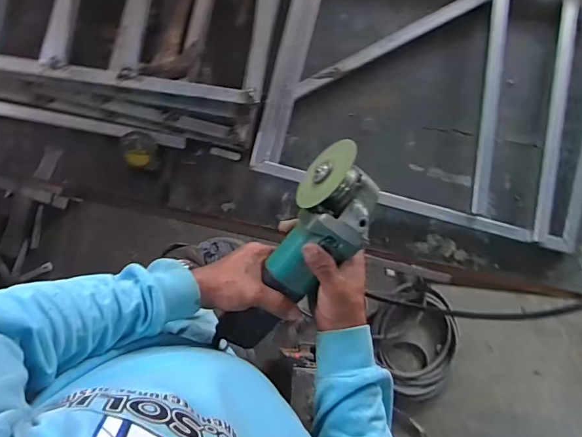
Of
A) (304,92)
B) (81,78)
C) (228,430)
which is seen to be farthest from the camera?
(304,92)

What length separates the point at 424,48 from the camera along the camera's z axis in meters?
0.821

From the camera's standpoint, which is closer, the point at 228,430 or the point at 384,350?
the point at 228,430

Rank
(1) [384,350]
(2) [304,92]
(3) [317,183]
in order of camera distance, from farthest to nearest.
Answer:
(1) [384,350] → (2) [304,92] → (3) [317,183]

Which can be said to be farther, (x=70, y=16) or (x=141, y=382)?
(x=70, y=16)

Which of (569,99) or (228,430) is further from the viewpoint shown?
(569,99)

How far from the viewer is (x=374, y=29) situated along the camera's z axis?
2.577 feet

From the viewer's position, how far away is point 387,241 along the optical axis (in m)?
0.780

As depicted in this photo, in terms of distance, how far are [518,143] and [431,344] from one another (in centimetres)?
85.1

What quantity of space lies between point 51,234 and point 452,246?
1.146m

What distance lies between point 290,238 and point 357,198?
0.092 m

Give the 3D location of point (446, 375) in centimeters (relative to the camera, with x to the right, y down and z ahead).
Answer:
(48.1, 49.9, 148.8)

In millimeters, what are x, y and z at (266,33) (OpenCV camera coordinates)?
(-44, -304, 718)

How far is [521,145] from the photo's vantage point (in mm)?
822

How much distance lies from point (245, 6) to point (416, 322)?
1.105m

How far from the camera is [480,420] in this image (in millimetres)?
1497

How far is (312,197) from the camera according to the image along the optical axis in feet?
1.577

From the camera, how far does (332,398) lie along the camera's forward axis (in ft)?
1.607

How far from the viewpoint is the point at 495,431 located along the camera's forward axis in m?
1.498

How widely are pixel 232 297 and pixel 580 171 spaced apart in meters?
0.658

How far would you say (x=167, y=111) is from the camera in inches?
26.86

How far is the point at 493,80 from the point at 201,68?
491mm

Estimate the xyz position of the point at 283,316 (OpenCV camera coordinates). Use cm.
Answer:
(-1.1, 11.3, 50.5)
